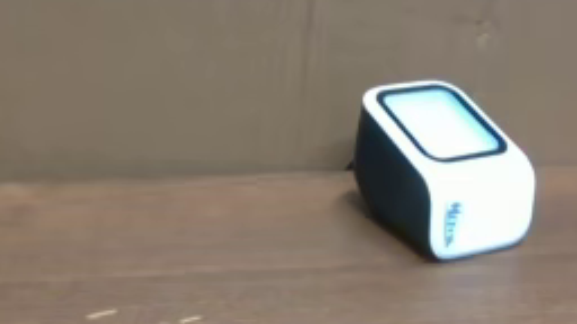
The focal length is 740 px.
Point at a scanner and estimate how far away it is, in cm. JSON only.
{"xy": [442, 172], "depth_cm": 48.3}
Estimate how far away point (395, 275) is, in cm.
49.0
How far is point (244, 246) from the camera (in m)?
0.52
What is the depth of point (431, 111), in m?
0.53
